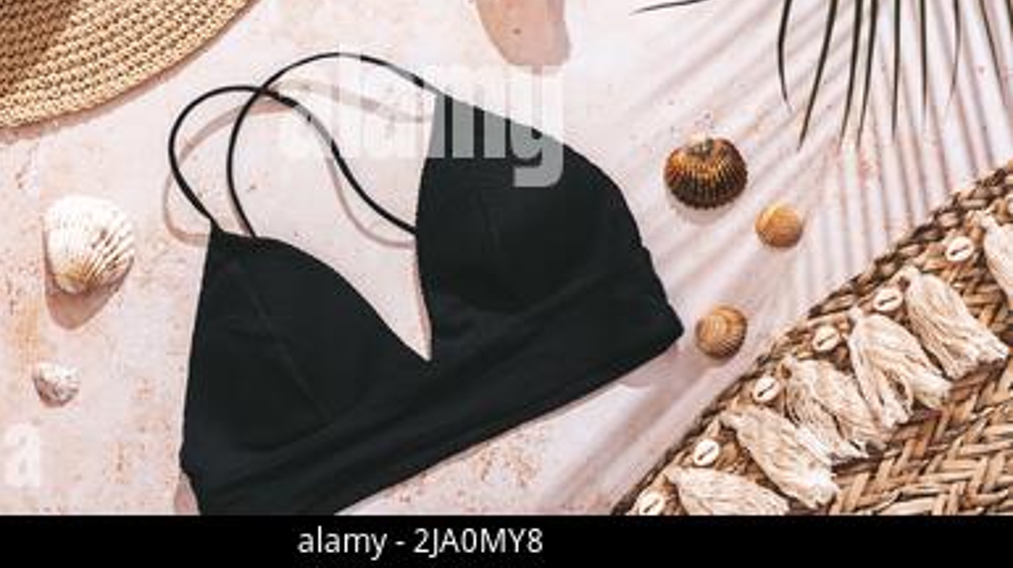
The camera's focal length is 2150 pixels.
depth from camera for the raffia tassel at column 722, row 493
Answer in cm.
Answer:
Maybe 127 centimeters.
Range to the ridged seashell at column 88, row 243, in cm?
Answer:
Close to 138 centimeters.
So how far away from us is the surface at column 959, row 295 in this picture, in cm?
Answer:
That's 127 centimeters.
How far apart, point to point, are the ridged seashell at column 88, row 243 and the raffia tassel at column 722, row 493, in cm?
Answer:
I'd say 43 centimeters.
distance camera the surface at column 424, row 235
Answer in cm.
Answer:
Estimated at 138 centimeters.
